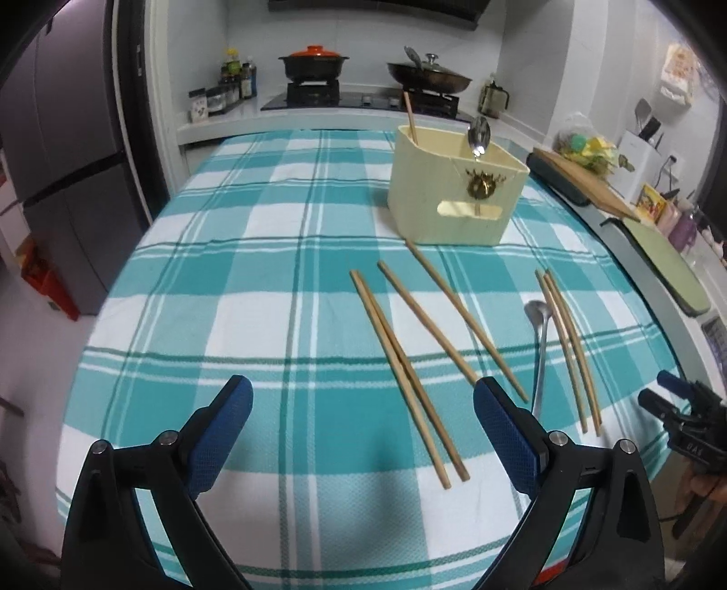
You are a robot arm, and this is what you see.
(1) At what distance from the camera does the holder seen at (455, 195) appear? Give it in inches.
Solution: About 12 in.
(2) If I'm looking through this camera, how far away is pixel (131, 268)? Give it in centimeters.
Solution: About 29 cm.
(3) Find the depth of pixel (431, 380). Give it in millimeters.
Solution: About 227 mm.
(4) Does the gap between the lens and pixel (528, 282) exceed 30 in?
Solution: Nope.
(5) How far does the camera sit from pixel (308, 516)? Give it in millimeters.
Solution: About 147 mm.
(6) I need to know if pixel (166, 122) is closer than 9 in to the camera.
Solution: Nope.
